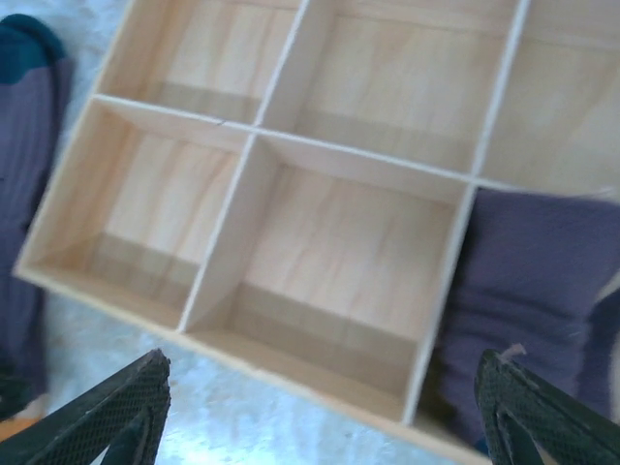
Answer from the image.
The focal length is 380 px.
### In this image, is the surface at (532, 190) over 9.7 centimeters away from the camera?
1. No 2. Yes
2

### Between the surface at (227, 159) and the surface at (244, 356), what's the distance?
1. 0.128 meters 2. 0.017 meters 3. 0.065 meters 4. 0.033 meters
1

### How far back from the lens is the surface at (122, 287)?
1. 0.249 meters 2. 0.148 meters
1

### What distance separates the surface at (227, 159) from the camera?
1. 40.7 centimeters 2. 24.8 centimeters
2

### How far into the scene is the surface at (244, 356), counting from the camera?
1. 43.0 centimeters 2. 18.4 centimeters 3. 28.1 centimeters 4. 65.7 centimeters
2

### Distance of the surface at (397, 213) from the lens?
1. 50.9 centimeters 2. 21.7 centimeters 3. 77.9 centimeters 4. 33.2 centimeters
2

